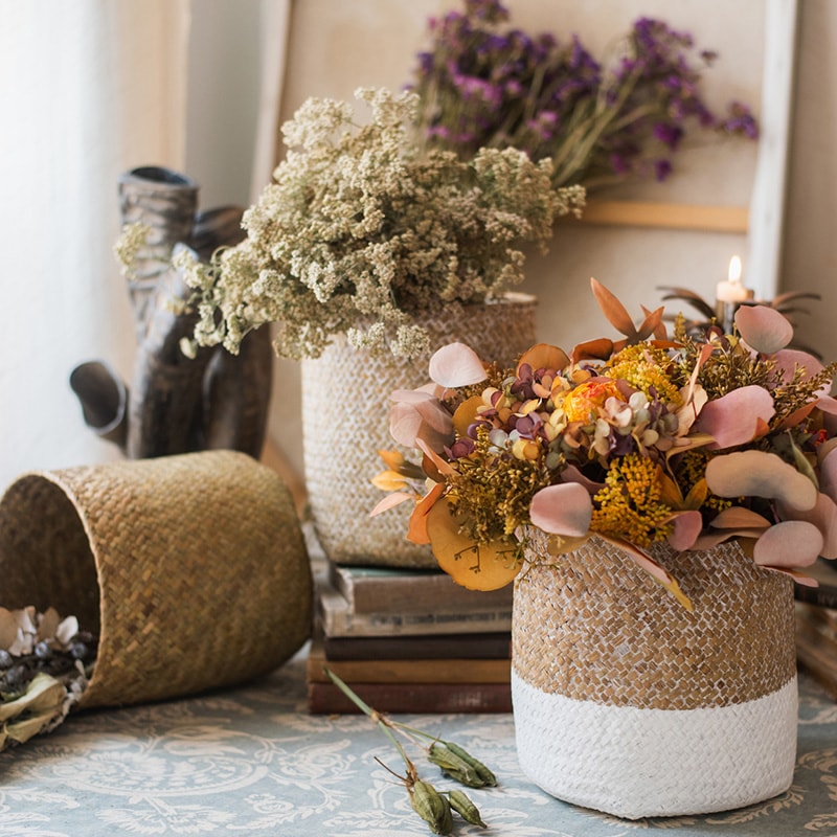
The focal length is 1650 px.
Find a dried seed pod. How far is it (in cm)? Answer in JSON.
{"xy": [474, 764], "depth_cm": 106.5}
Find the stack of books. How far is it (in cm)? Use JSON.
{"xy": [409, 642], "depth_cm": 118.8}
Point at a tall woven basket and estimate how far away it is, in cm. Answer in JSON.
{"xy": [654, 681], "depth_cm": 98.9}
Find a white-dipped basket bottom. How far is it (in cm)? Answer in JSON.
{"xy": [656, 752], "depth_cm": 99.1}
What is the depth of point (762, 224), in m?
1.454
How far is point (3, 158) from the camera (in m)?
1.391
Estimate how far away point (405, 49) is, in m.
1.566
